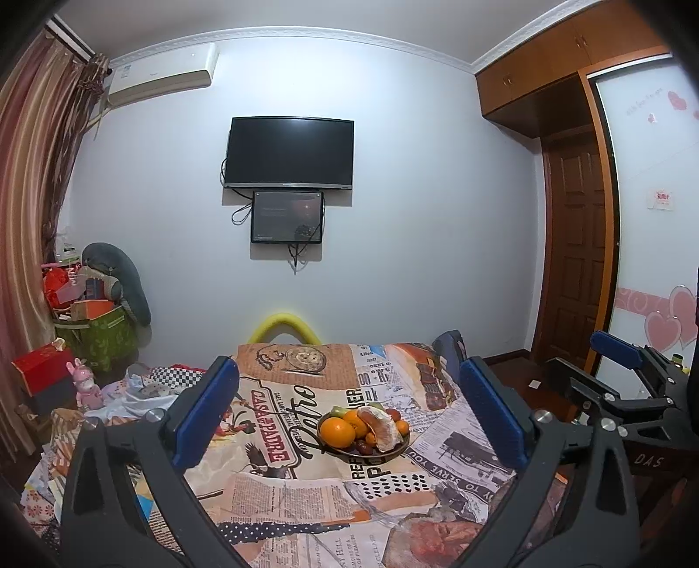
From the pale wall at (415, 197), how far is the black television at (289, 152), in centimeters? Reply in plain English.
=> The distance from the pale wall at (415, 197) to the black television at (289, 152) is 81.8 cm.
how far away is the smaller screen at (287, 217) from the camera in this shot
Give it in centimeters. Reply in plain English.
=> From the lens, the smaller screen at (287, 217) is about 138.8 cm away.
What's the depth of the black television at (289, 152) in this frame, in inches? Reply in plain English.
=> Measured from the camera, the black television at (289, 152) is 52.8 in away.
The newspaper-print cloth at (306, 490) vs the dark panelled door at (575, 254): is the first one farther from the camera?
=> No
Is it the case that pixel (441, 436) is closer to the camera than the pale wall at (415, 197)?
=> Yes
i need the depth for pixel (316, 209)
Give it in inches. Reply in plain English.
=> Looking through the camera, pixel (316, 209) is about 55.7 in away.
